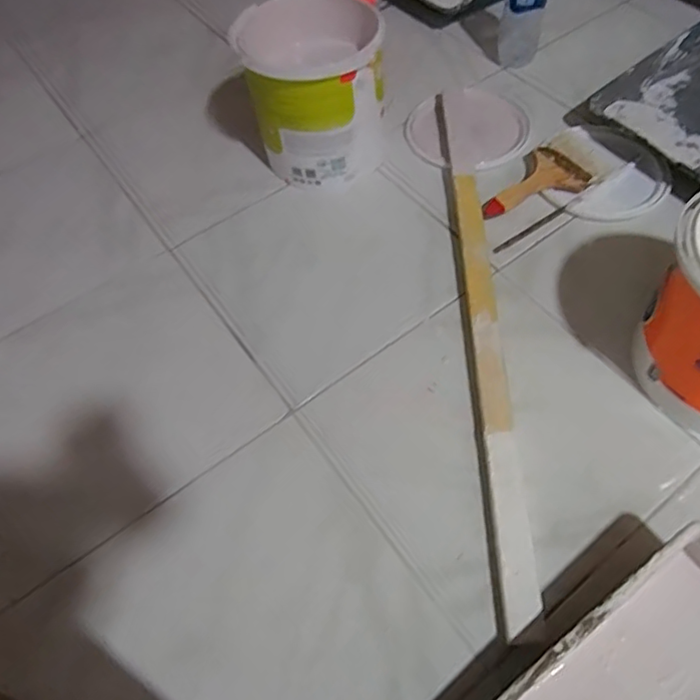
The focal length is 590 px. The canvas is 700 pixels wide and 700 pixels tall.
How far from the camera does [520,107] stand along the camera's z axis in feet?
2.91

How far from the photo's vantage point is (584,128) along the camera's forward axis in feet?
2.71

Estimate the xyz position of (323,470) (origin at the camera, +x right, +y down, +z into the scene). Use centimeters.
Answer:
(-2.6, 12.2, 61.2)

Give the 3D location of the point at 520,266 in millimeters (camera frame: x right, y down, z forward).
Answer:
(213, -104, 717)

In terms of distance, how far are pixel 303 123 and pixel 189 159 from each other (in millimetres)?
273

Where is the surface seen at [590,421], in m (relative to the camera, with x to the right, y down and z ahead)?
(0.253, 0.074, 0.609)

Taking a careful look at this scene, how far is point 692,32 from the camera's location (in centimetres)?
85.5

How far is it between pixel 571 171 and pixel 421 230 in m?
0.23

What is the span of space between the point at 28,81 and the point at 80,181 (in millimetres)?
313

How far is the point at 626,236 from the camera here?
0.74m

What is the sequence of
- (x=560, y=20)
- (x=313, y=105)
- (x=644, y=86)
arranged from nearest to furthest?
(x=313, y=105) < (x=644, y=86) < (x=560, y=20)

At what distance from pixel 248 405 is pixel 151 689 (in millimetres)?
272

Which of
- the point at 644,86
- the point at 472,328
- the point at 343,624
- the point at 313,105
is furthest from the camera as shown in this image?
the point at 644,86

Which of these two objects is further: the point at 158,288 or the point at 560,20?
the point at 560,20

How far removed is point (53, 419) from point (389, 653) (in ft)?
1.40

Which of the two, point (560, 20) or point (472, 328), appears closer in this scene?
point (472, 328)

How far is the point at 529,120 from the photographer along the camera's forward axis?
0.87 meters

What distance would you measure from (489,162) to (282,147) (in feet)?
0.95

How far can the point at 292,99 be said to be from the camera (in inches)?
28.11

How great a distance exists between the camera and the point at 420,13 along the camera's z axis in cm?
101.9

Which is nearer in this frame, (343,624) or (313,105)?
(343,624)

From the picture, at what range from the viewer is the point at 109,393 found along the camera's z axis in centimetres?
67.9

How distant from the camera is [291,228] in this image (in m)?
0.79
